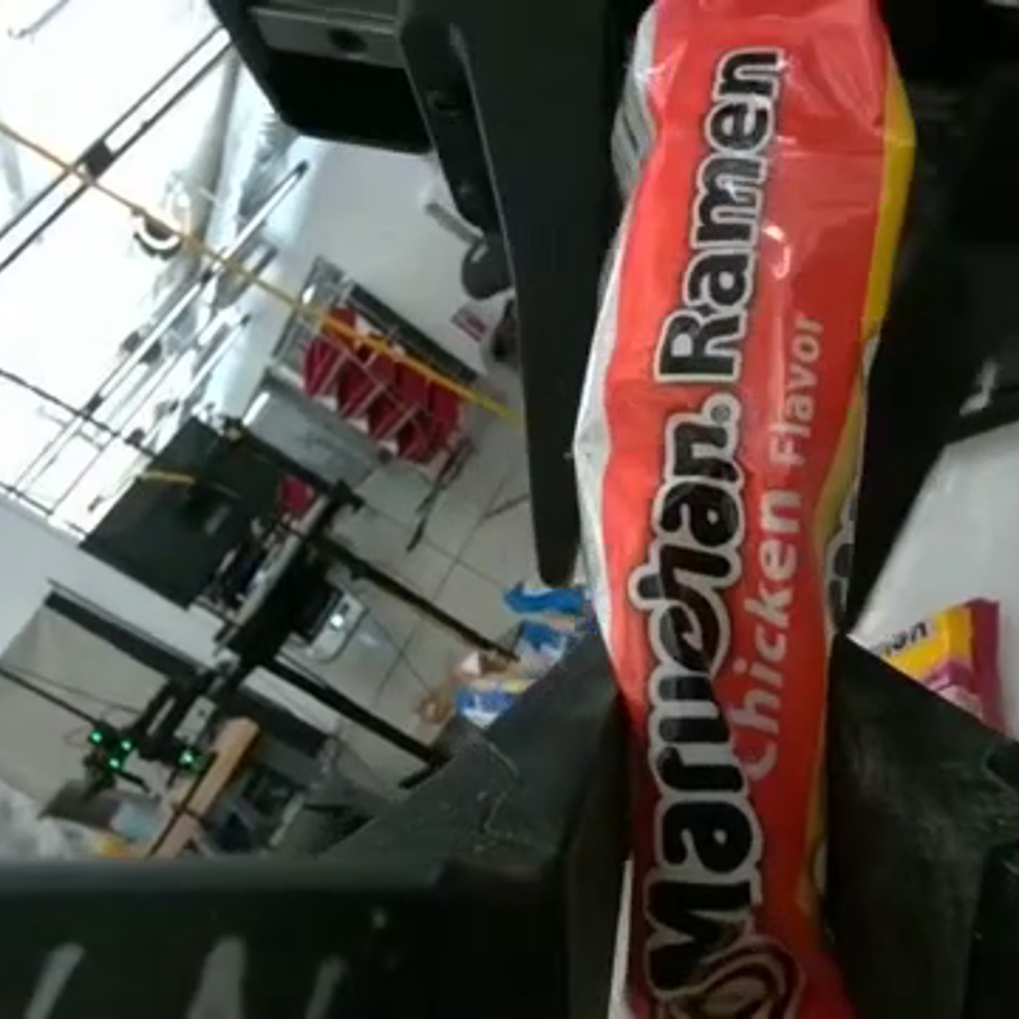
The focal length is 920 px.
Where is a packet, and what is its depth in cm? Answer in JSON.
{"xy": [762, 128], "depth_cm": 8.9}
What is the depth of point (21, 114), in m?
3.731
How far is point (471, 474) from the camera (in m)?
5.730
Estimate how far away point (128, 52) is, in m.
3.924
